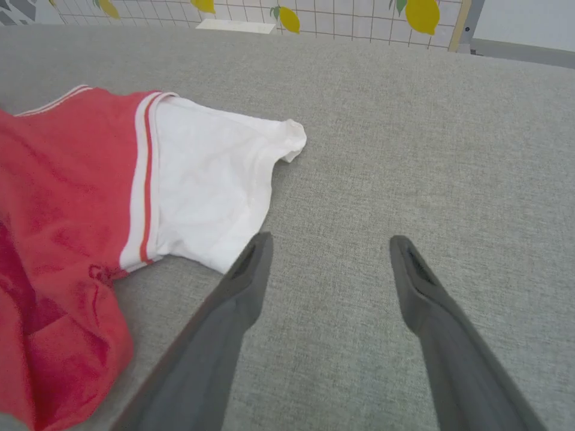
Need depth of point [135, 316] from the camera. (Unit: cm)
~16.5 centimetres
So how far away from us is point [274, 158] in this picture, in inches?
~7.6 inches
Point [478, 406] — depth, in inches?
~2.0 inches
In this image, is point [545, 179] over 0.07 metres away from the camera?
yes
